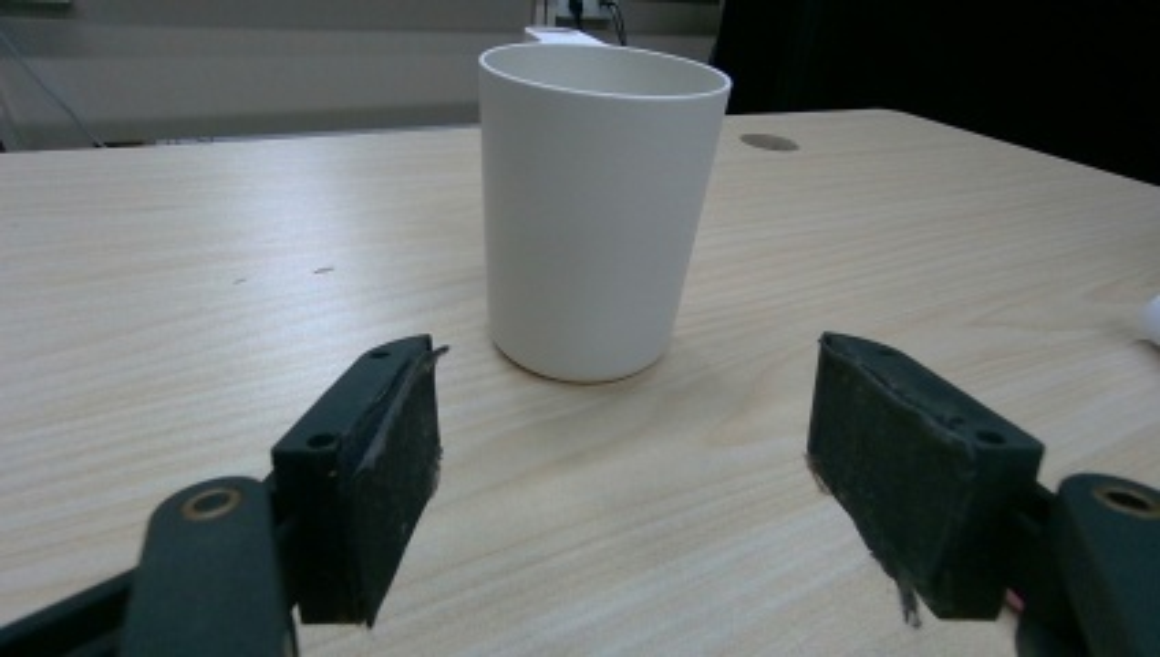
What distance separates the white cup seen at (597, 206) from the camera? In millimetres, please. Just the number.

165

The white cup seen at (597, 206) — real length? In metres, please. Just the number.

0.116

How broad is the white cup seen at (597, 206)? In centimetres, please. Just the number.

6.7

